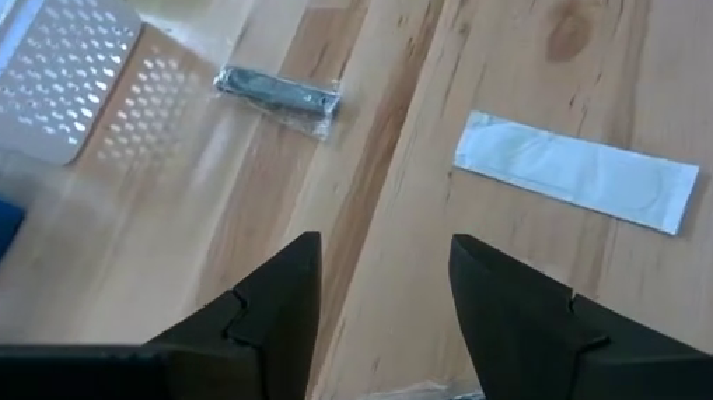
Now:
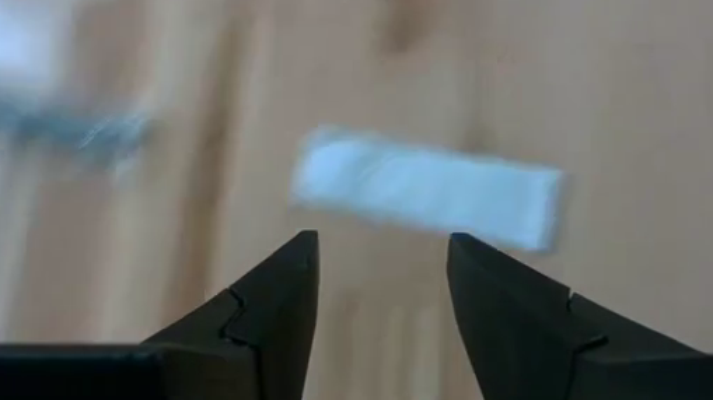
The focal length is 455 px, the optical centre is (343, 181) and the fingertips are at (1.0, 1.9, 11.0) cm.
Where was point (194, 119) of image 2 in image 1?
[379, 101]
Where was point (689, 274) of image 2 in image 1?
out of view
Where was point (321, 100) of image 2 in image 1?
[483, 91]
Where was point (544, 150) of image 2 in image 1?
[688, 149]
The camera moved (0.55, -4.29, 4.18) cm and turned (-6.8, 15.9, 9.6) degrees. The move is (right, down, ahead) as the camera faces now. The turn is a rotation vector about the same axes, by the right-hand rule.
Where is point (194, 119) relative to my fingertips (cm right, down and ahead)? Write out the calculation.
In image 1: (379, 101)
Lens distortion: small
Without the rotation = (379, 101) rotated by (6.8, -15.9, -9.6) degrees = (232, 47)
Shift in y = 47 - 119 = -72 px
Pixels from centre = 47 - 181 = -134 px
Depth = (focal length · move down - pixels from centre · move ahead) / shift = (455 · (-4.29) - (-134) · 4.18) / (-72) = (-1951.95 - (-560.12)) / (-72) = -1391.83 / (-72) = 19.3 cm
Right of the camera = (x - centre x) · depth / focal length = (194 - 343) · 19.3 / 455 = -6.3 cm
Down from the camera = (y - centre y) · depth / focal length = (119 - 181) · 19.3 / 455 = -2.6 cm
Offset = (right, down, depth) - fingertips = (-6.3, -2.6, 19.3) - (1.0, 1.9, 11.0) = (-7.3, -4.5, 8.3) cm
Between the fingers? no
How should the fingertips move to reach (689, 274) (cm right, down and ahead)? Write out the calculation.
In image 1: out of view, so can't triangulate
Estimated depth ≈ 14.8 cm
Right of the camera ≈ 11.4 cm
Down from the camera ≈ 3.1 cm
Offset = (right, down, depth) - fingertips = (11.4, 3.1, 14.8) - (1.0, 1.9, 11.0) = (10.4, 1.2, 3.8) cm
Between the fingers? no
